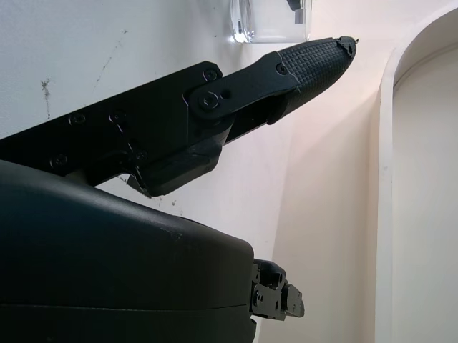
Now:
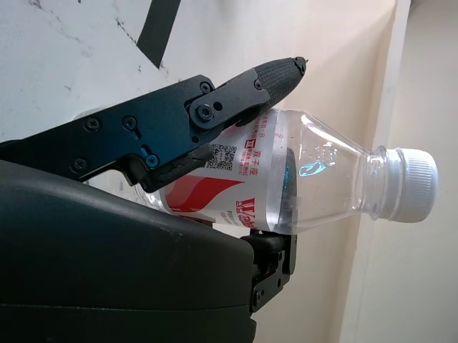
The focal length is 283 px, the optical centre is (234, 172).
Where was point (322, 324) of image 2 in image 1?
out of view
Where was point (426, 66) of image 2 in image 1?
[417, 142]
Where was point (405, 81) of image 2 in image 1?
[399, 156]
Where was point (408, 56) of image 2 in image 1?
[398, 132]
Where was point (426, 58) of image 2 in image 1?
[416, 134]
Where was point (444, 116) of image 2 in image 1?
[444, 189]
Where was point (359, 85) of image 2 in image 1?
[355, 161]
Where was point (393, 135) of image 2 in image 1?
[397, 210]
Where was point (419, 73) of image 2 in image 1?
[412, 148]
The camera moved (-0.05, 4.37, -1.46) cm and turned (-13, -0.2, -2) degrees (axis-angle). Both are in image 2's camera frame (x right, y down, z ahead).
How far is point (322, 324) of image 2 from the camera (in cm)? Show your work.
Same point in image 1: out of view, so can't triangulate
Depth by eye: about 64.8 cm
